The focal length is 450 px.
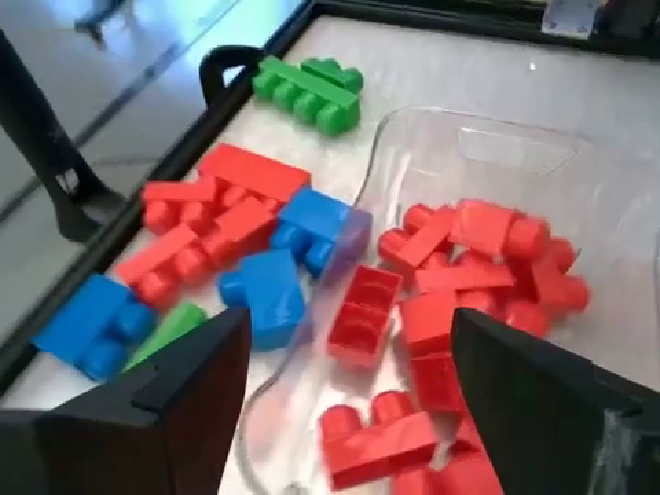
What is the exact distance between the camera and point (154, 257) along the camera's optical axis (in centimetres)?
32.2

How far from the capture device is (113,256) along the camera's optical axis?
0.358 metres

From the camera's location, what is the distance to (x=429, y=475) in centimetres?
24.2

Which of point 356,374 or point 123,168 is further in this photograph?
point 123,168

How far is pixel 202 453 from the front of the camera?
75 mm

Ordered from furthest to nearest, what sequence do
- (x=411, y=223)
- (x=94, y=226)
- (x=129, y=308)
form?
1. (x=94, y=226)
2. (x=411, y=223)
3. (x=129, y=308)

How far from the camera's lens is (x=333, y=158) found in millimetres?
429

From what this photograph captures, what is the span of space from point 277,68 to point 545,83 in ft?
0.938

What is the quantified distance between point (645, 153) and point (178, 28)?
249.3 centimetres

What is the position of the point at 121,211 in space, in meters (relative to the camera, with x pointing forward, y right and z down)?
(0.370, -0.179, -0.031)

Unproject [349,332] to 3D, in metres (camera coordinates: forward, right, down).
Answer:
(0.281, 0.012, 0.053)

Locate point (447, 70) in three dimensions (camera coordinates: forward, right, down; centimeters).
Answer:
(50.9, 13.0, -19.7)

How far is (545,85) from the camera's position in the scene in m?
0.486

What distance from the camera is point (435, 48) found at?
0.536 meters

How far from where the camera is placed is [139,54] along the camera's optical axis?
2211 mm

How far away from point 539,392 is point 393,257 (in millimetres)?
262

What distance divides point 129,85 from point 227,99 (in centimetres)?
188.3

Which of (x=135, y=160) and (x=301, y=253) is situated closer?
(x=301, y=253)

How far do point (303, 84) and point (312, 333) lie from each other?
0.893 feet

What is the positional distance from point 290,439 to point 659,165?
1.279 feet

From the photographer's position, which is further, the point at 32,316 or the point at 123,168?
the point at 123,168

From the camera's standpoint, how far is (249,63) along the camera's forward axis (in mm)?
503

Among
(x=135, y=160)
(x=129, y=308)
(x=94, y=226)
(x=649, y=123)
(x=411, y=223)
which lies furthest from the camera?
(x=135, y=160)
